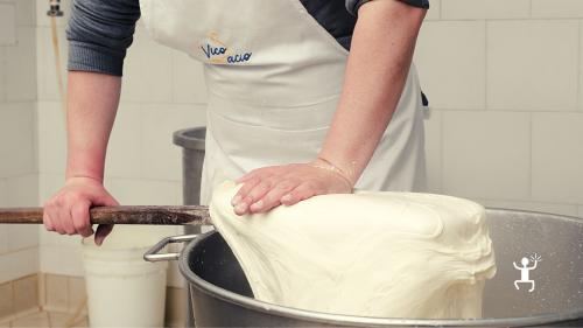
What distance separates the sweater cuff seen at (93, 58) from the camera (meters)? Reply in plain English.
Somewhere near 2.81m.
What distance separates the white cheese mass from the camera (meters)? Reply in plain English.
Somewhere near 2.14m.
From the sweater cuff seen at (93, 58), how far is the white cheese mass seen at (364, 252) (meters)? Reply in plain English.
0.90m or so.
